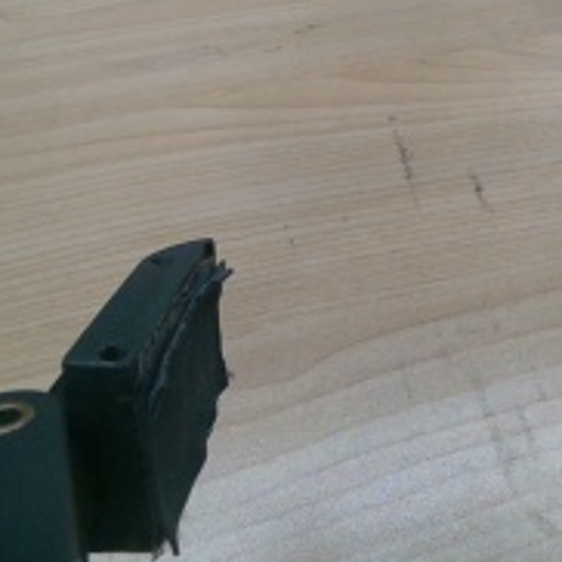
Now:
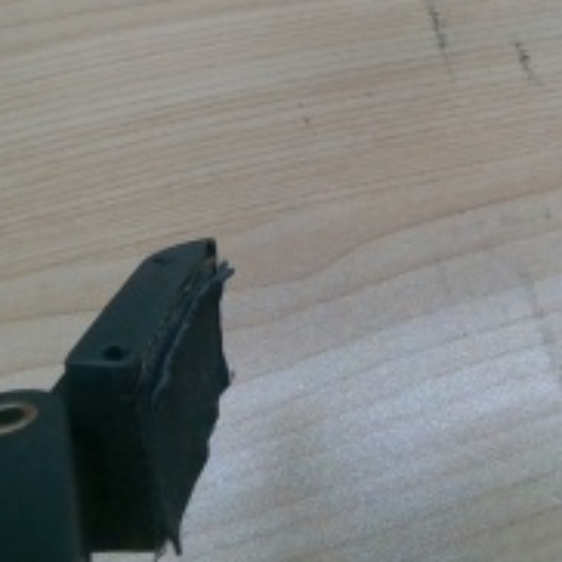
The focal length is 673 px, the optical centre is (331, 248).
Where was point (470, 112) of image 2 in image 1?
[432, 236]
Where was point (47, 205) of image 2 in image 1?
[63, 312]
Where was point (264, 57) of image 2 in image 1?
[255, 184]
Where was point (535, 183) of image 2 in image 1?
[487, 299]
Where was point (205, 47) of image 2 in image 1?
[205, 174]
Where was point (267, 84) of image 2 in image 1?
[257, 208]
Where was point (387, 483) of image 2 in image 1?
out of view
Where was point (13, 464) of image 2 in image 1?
on the gripper
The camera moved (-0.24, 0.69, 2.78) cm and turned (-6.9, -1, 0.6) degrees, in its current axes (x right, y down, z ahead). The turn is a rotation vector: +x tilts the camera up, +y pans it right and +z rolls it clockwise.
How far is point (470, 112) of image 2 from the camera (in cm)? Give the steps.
In image 1: (432, 236)
Lens distortion: small
Corrected for the turn = (432, 236) rotated by (6.9, 1, -0.6) degrees = (445, 153)
Parallax in y = 153 - 112 = 41 px
Pixels from centre = 153 - 248 = -95 px
Depth = (focal length * move down - pixels from centre * move ahead) / parallax = (673 * 0.69 - (-95) * 2.78) / 41 = (464.37 - (-264.1)) / 41 = 728.47 / 41 = 17.8 cm
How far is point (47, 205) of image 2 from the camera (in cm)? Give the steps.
In image 1: (63, 312)
Lens distortion: small
Corrected for the turn = (63, 312) rotated by (6.9, 1, -0.6) degrees = (78, 233)
Parallax in x = 78 - 47 = 31 px
Pixels from centre = 78 - 331 = -253 px
Depth = (focal length * move right - pixels from centre * move ahead) / parallax = (673 * (-0.24) - (-253) * 2.78) / 31 = (-161.52 - (-703.34)) / 31 = 541.82 / 31 = 17.5 cm
